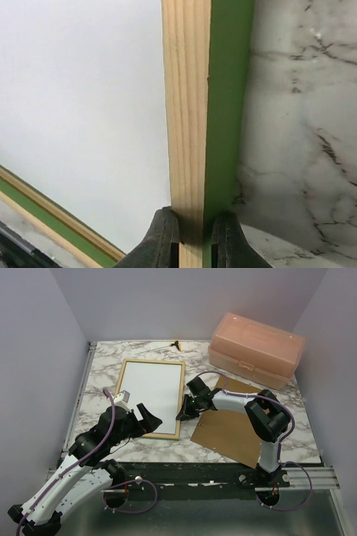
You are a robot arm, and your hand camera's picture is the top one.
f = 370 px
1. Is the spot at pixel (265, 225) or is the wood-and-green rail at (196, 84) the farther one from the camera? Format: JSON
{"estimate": "spot at pixel (265, 225)"}
